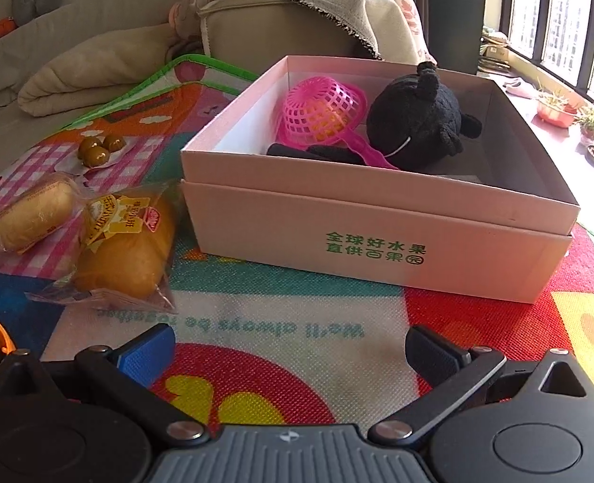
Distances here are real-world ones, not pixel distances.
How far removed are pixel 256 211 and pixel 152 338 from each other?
0.265 feet

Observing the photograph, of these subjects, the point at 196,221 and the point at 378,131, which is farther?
the point at 378,131

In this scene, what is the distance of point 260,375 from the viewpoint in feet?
0.486

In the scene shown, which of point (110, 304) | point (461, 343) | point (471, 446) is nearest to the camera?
point (471, 446)

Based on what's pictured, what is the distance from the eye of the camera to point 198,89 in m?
0.400

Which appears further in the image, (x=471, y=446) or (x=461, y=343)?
(x=461, y=343)

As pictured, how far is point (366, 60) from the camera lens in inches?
10.97

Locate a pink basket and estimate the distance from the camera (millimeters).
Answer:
(322, 112), 262 millimeters

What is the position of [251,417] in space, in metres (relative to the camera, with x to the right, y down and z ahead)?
(-0.019, 0.073, 0.133)

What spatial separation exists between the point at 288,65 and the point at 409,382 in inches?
10.81

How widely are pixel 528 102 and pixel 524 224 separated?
253.7cm

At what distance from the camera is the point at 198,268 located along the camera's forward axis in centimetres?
19.6

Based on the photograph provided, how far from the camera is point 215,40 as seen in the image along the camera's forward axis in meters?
0.382

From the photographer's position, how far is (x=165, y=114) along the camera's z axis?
0.374 metres

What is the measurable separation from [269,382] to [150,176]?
206 mm

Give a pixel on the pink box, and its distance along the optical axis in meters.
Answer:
(379, 231), 0.159 meters

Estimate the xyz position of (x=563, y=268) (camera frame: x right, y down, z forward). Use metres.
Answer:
(0.178, 0.018, 0.186)

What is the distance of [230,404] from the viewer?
13.7cm

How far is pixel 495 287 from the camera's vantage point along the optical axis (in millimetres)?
164
